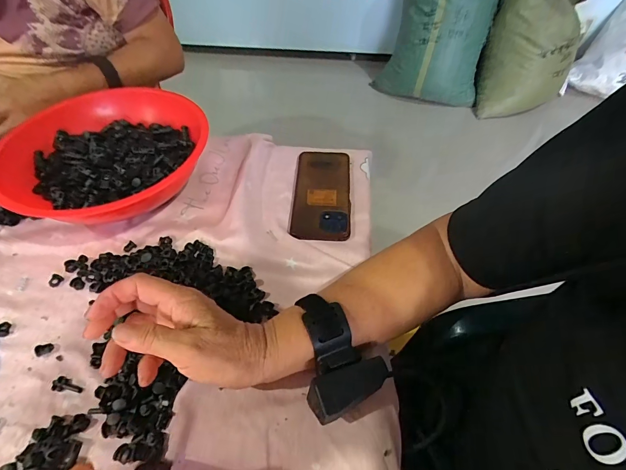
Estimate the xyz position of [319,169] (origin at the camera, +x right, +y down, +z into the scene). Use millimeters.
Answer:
(9, -95, 490)

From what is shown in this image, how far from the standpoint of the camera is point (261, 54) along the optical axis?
1745 millimetres

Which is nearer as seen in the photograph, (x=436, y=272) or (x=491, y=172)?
(x=436, y=272)

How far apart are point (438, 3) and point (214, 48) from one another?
1.20m

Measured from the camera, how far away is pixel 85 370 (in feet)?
1.05

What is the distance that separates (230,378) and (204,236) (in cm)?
20.3

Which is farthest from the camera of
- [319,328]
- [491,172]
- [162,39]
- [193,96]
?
[193,96]

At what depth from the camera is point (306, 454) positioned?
0.28 metres

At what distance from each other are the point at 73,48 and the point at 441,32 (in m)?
1.25

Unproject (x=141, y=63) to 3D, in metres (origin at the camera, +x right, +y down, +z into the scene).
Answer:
(-0.348, -0.348, 0.679)

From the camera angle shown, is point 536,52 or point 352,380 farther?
point 536,52

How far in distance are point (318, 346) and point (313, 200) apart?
217mm

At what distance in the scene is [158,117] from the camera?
490 mm

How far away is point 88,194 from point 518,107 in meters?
1.65

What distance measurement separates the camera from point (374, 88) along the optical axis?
65.55 inches

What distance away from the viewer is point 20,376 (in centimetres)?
31.8

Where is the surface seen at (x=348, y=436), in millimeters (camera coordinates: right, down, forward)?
(31, 174, 289)

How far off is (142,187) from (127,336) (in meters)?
0.23

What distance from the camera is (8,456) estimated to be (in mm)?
279

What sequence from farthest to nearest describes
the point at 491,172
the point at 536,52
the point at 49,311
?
the point at 491,172 > the point at 536,52 > the point at 49,311

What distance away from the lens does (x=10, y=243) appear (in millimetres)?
411

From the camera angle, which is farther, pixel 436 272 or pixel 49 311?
pixel 49 311

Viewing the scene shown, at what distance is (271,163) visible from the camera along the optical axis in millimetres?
494
